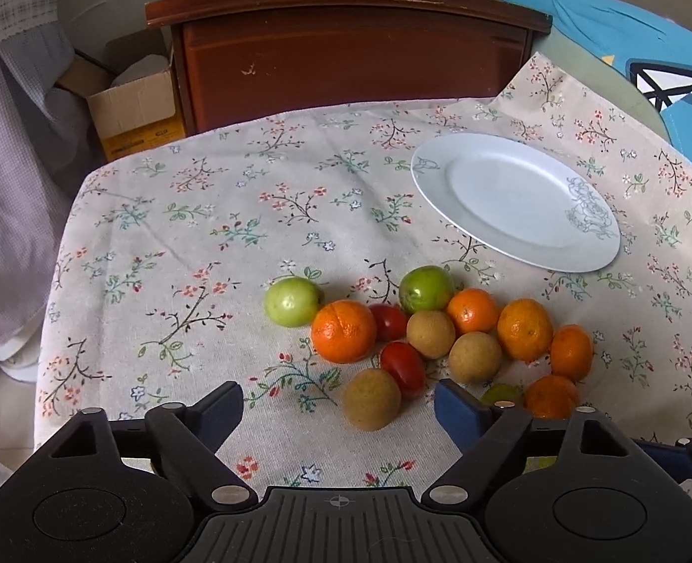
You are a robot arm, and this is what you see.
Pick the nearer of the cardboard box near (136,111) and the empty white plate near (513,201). The closer one is the empty white plate.
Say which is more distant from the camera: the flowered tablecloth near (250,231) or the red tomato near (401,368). I'd go with the flowered tablecloth.
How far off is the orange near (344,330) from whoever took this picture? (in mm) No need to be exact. The camera is 180 mm from the orange near (344,330).
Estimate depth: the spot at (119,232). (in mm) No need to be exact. Depth: 264 mm.
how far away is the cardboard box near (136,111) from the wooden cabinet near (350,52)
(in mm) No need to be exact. My estimate is 297 mm.
